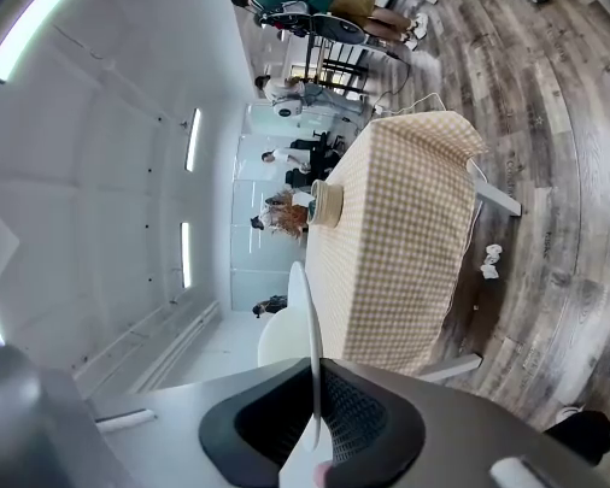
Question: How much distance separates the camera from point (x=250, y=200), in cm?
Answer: approximately 417.1 cm

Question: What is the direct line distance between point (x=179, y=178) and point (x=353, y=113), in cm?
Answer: approximately 377.2 cm

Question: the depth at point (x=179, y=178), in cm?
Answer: approximately 366.0 cm

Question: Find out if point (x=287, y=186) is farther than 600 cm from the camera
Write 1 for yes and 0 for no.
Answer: 0

